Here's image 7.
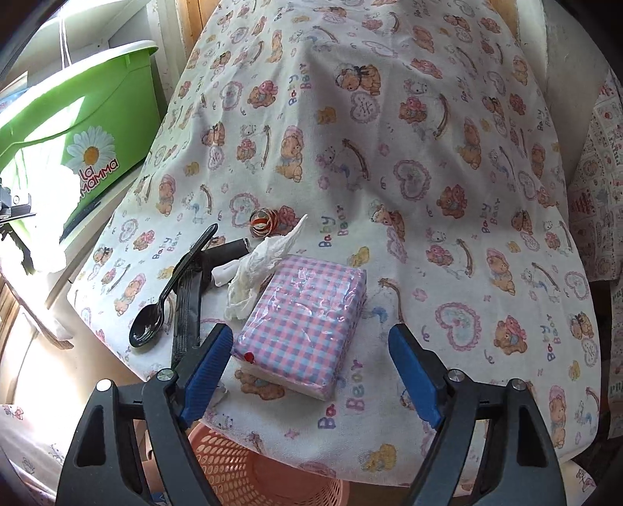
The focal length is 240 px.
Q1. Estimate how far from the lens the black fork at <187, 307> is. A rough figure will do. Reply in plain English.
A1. It's roughly 15 cm from the lens.

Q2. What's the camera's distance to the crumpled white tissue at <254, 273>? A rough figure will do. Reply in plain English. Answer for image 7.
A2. Looks like 14 cm.

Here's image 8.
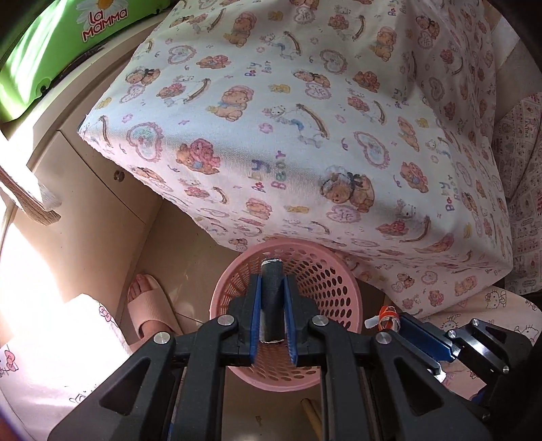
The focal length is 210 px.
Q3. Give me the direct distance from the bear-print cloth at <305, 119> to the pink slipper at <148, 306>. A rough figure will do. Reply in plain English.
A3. ~46 cm

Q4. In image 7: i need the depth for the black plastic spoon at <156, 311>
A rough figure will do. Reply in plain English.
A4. Around 15 cm.

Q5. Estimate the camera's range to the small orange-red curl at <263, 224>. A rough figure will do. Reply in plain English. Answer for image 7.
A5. Somewhere near 20 cm.

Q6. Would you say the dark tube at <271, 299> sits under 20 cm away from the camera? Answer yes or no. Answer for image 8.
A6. Yes

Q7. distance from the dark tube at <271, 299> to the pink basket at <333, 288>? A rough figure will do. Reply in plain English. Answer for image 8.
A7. approx 29 cm

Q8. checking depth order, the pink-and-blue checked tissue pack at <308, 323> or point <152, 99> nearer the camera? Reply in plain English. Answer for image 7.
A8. The pink-and-blue checked tissue pack at <308, 323> is closest.

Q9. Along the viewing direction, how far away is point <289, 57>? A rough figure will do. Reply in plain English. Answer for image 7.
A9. 16 cm or so.

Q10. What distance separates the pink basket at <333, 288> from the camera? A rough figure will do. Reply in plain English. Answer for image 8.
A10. Approximately 37 cm.

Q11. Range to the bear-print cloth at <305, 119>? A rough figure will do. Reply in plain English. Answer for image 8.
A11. 14 cm or so.

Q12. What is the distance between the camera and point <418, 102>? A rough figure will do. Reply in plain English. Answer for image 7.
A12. About 15 cm from the camera.

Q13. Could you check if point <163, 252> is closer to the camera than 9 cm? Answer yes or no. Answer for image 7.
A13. No

